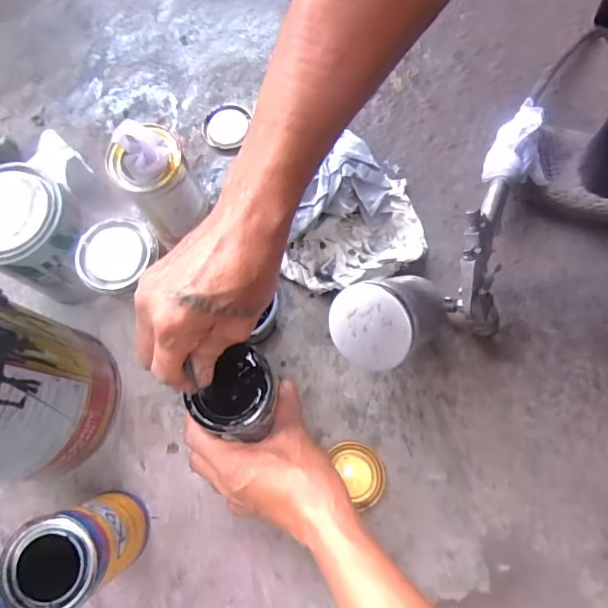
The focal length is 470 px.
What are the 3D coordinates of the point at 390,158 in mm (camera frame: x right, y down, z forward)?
(109, -183, 584)

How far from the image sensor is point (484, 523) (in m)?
0.458

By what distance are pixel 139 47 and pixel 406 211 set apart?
445 millimetres

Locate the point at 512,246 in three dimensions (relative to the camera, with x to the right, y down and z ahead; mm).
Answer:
(244, -68, 546)

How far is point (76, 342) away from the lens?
462mm

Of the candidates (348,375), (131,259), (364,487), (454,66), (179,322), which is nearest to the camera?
(179,322)

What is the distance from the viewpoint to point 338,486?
1.144 ft

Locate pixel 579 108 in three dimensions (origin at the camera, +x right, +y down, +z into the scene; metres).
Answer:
(0.366, -0.259, 0.619)

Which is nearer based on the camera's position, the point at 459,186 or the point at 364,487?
the point at 364,487

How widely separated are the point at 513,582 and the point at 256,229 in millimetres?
415

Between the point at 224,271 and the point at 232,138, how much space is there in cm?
35.7

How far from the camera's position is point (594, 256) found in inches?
21.57

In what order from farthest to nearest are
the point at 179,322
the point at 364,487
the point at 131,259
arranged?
the point at 364,487 → the point at 131,259 → the point at 179,322

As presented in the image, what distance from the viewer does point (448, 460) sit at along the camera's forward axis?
0.468 metres

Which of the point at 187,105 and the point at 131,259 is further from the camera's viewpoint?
the point at 187,105

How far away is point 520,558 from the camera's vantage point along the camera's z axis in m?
0.451

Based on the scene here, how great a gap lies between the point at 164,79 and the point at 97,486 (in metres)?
0.520

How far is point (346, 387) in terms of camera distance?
516mm

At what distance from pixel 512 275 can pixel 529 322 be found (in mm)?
58

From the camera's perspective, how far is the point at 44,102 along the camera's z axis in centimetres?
64.2

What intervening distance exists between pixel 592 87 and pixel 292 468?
629 millimetres

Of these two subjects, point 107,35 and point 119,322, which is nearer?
point 119,322

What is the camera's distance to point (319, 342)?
53.1 centimetres
